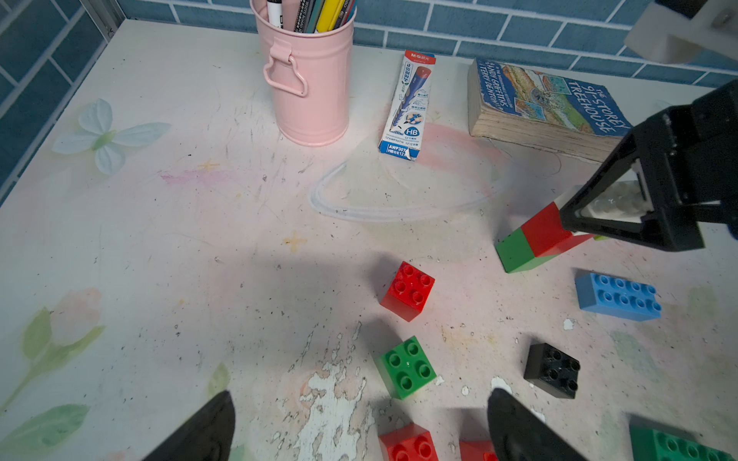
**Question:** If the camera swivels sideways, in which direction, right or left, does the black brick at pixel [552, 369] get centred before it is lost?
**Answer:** Right

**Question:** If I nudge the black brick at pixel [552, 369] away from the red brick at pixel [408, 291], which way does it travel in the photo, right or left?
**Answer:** Right

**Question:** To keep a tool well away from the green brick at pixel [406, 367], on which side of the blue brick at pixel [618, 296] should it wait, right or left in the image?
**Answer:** Right

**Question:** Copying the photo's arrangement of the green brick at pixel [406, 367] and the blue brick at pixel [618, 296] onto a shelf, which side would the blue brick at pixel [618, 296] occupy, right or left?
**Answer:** Right

